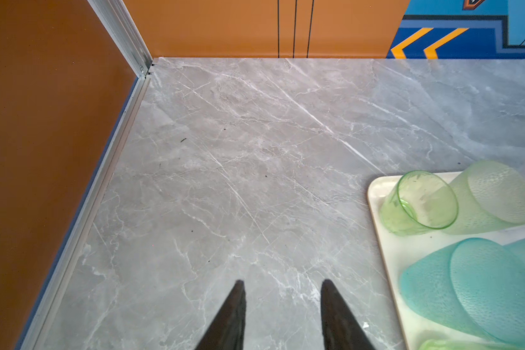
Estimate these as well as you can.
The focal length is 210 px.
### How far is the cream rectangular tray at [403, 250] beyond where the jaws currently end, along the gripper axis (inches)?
To be level with the cream rectangular tray at [403, 250], the gripper must still advance 6.6 inches.

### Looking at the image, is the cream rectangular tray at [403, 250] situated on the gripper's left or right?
Measured against the claw, the cream rectangular tray at [403, 250] lies right.

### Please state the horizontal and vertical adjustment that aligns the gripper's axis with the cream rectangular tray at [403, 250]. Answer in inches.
To line the gripper up with the cream rectangular tray at [403, 250] in its own frame, it should move 7.0 inches right and 5.9 inches down.

